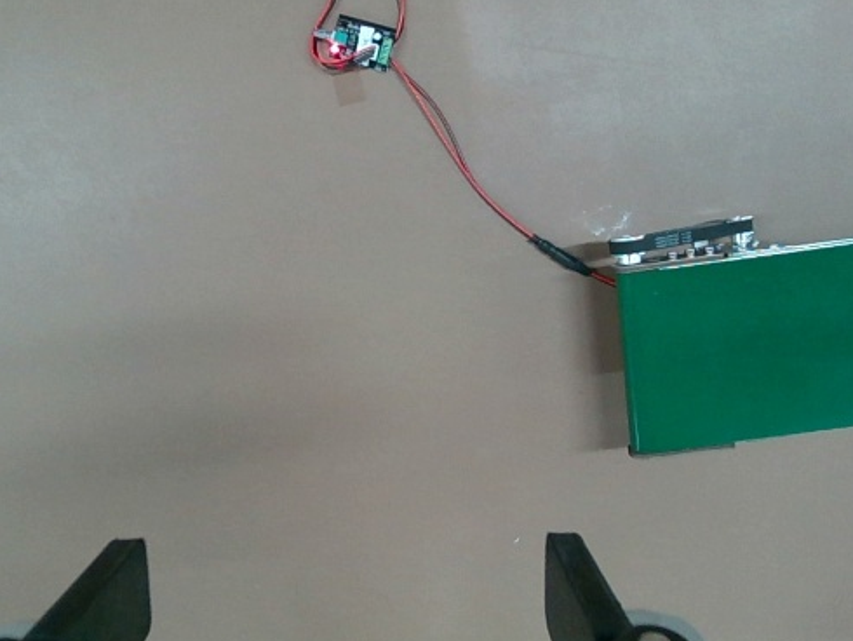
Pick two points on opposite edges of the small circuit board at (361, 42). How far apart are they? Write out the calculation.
Actual size ≈ 4.8 cm
Opposite edges: (333, 35), (390, 51)
Size in pixels = √((390 - 333)² + (51 - 35)²) = 59 px
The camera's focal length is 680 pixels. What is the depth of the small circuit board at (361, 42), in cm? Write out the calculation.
Distance = focal length × actual size / size in pixels = 680 × 4.8 / 59 = 55.3 cm
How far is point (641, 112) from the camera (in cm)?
56.4
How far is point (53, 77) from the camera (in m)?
0.568
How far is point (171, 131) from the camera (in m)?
0.575
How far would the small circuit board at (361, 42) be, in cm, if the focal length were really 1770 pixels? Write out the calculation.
Distance = focal length × actual size / size in pixels = 1770 × 4.8 / 59 = 144.0 cm
